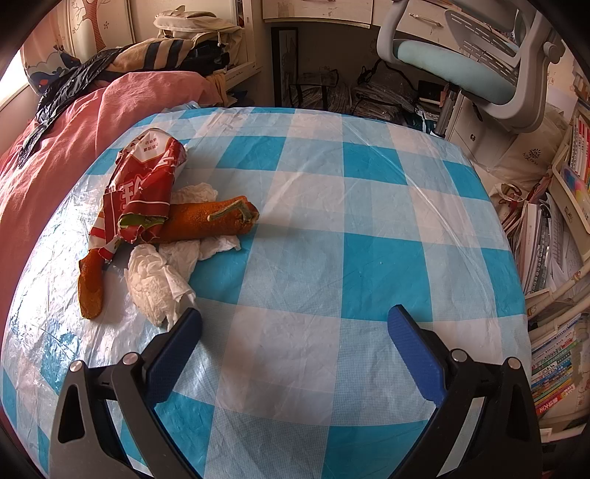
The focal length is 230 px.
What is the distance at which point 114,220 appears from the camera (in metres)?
0.139

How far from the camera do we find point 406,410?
0.081 meters

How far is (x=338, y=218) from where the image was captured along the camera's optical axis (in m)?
0.150

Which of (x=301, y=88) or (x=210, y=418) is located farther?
(x=301, y=88)

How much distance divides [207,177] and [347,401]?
7.44 inches

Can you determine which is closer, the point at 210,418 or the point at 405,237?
the point at 210,418

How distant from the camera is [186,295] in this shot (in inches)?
4.01

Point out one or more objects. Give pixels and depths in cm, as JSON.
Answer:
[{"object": "torn red snack wrapper", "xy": [148, 188], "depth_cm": 12.0}, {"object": "blue-checked tablecloth", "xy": [369, 258], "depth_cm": 13.3}, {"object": "crumpled white tissue", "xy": [159, 280], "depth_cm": 10.3}]

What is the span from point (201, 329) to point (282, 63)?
3.920 feet

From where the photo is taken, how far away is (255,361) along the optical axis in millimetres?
101

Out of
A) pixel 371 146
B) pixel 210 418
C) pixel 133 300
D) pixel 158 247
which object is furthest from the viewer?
pixel 371 146

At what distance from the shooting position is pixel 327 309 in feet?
0.380

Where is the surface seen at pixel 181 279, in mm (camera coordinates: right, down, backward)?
(-59, 16, -106)

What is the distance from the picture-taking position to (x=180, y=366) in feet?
0.269

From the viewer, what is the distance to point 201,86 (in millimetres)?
382

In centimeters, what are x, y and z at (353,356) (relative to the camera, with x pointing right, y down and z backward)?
(2.9, 5.4, -10.1)

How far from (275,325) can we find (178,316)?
0.050 meters

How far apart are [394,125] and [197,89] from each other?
1.356ft
